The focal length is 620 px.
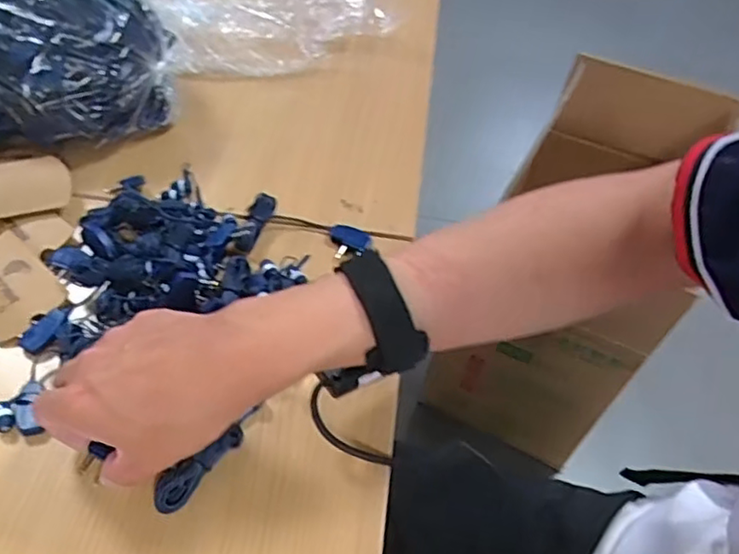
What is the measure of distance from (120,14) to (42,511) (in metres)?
0.387

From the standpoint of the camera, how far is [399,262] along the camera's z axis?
1.097 feet

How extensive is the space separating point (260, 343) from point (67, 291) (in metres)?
0.220

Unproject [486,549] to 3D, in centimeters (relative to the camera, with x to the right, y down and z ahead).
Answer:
(9.5, 22.5, 52.5)

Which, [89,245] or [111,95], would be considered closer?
[89,245]

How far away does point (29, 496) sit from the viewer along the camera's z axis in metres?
0.357

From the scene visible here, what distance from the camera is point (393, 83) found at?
714 millimetres

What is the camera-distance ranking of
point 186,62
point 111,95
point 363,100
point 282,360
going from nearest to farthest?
point 282,360 < point 111,95 < point 186,62 < point 363,100

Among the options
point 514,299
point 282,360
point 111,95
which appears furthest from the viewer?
point 111,95

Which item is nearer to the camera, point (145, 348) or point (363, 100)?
point (145, 348)

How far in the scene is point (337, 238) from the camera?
500 millimetres

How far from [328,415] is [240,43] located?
17.07 inches

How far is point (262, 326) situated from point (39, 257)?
0.253 meters

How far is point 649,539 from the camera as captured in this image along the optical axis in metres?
0.471

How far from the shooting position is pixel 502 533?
0.534 m

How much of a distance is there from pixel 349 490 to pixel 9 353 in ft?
0.832

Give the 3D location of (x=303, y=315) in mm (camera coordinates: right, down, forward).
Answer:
(-34, 20, 315)

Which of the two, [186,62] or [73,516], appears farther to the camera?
[186,62]

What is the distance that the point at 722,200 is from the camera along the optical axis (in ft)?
0.987

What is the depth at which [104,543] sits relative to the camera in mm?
343

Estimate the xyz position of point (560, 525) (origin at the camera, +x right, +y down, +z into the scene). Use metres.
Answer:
(0.159, 0.208, 0.538)

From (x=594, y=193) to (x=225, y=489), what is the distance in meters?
0.273

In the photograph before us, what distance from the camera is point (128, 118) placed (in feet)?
1.790
